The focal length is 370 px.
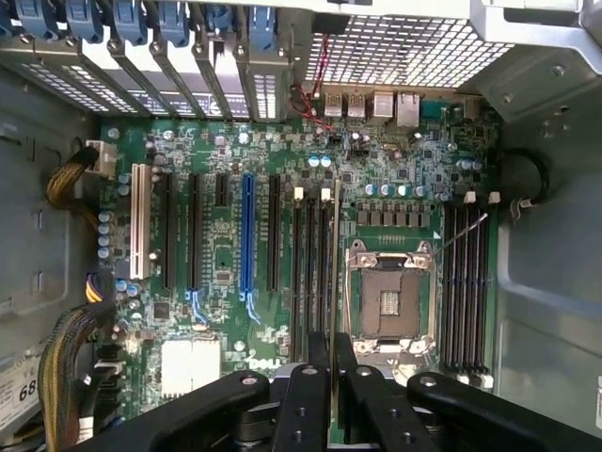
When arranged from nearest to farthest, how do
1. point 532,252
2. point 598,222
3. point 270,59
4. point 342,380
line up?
point 342,380 → point 270,59 → point 598,222 → point 532,252

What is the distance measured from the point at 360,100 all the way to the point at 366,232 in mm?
103

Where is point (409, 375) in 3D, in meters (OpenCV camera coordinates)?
(0.090, 0.119, 0.302)

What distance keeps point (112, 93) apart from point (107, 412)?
23.2 centimetres

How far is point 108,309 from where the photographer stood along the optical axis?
230 millimetres

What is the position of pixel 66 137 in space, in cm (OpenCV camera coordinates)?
(-16.2, -6.5, 25.3)

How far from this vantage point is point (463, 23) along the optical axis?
172mm

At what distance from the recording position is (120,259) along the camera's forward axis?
288 mm

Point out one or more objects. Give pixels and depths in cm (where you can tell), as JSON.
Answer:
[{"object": "ram", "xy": [334, 301]}, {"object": "CPU socket", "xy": [390, 301], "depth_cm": 30.3}]

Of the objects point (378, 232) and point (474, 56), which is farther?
point (378, 232)

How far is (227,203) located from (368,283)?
12.9 centimetres

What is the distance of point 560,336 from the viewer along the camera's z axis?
0.792 ft

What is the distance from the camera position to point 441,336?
0.31 m

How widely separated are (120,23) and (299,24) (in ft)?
0.26

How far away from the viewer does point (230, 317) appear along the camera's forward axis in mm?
295

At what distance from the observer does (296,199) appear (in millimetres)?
284

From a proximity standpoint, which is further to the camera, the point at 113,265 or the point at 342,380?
the point at 113,265

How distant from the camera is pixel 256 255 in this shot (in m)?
0.29
